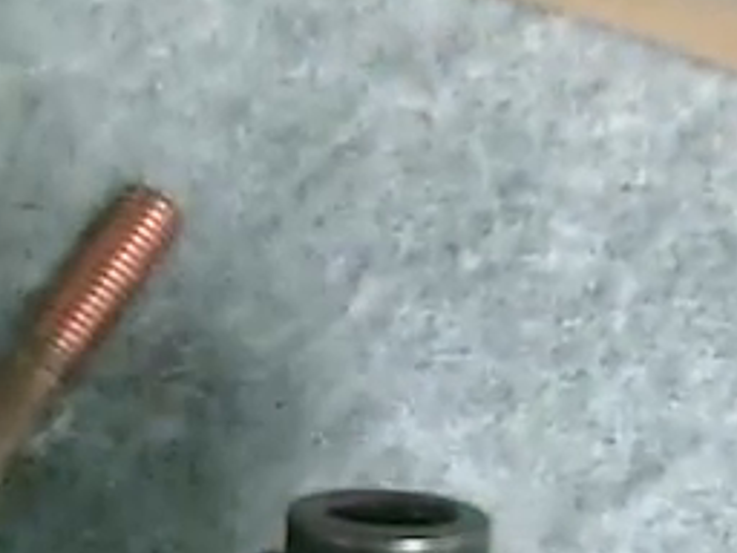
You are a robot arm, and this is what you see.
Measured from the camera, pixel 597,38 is 19.9 cm away.
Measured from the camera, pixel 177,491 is 17.9 cm away.
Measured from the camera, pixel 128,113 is 19.6 cm away.
